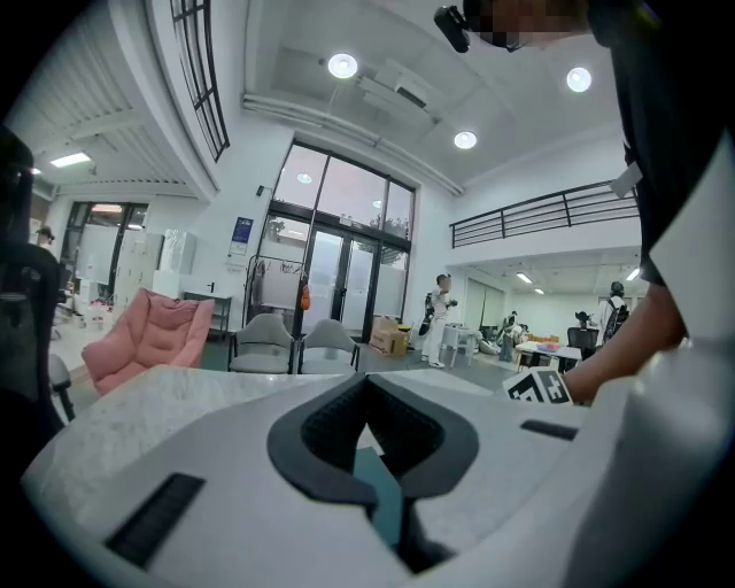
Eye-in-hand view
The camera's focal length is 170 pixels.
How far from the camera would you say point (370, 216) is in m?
4.11

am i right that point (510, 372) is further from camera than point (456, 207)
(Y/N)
N

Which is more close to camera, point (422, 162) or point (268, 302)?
point (268, 302)

